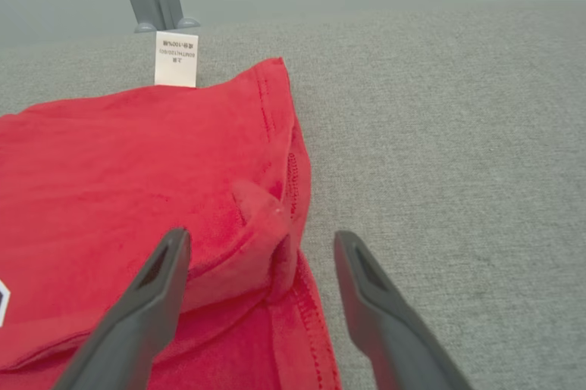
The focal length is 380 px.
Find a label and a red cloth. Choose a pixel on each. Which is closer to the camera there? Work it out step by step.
Label: pixel (175, 61), depth: about 23.2 cm
Red cloth: pixel (33, 198), depth: about 19.1 cm
Comparison: 19.1 < 23.2
Answer: red cloth
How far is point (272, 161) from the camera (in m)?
0.18
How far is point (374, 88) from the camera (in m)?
0.23
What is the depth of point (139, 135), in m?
0.21
